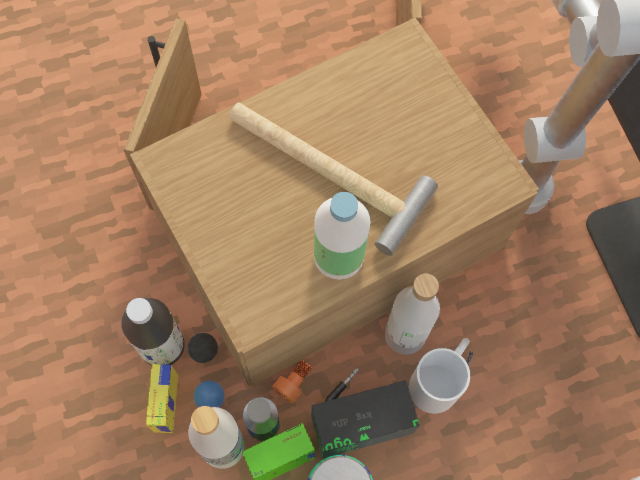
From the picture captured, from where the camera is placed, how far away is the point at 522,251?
4.208 ft

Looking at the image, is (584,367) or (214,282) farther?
(584,367)

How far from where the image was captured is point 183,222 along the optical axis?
1.07 m

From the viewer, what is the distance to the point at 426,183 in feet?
3.51

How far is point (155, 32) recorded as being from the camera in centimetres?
141.3

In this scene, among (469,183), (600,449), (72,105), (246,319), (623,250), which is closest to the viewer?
(246,319)

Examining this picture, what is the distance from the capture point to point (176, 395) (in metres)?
1.20

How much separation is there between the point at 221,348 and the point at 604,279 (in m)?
0.58

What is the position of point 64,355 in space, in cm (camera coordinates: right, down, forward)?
(-36.7, 16.6, 121.4)

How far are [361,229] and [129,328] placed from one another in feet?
1.13

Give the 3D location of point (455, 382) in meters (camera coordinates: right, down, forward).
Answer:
(0.193, 0.203, 1.204)

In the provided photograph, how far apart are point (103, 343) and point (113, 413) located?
0.338 ft

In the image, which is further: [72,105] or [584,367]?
[72,105]

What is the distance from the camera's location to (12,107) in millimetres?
1358

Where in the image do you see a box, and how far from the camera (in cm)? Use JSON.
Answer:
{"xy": [279, 453], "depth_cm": 107.5}

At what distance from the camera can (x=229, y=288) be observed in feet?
3.42

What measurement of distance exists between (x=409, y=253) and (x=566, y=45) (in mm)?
577

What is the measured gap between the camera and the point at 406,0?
126.6cm
